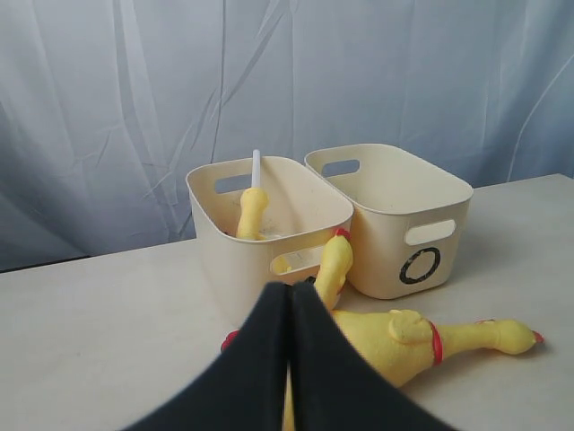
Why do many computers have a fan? A fan moves air through the computer to keep its parts from overheating.
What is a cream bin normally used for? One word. Storage
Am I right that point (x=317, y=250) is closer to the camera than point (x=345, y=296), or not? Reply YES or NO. YES
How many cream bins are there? Two bins
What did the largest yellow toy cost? Can't tell from a photo
